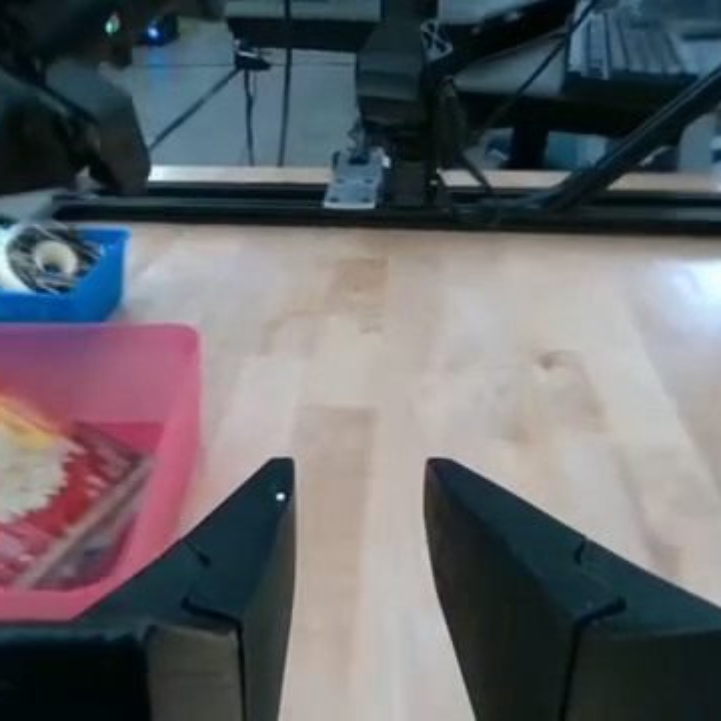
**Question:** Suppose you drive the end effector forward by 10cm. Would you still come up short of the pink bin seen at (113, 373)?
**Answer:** Yep.

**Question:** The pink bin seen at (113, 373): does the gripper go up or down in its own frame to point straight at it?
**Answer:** down

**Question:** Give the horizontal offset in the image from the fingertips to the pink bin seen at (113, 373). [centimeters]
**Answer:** 11.6 to the left

